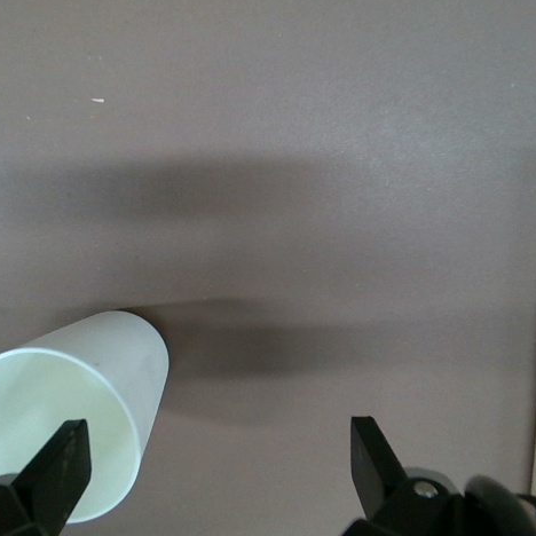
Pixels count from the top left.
<question>If the wrist camera were remounted upside down, on which side of the gripper would the thin-walled white cup show up in its photos, left or right?</question>
<answer>right</answer>
<question>Which image half, left or right, should the arm drop a lid in so it is on the other side from the thin-walled white cup?</question>
<answer>right</answer>
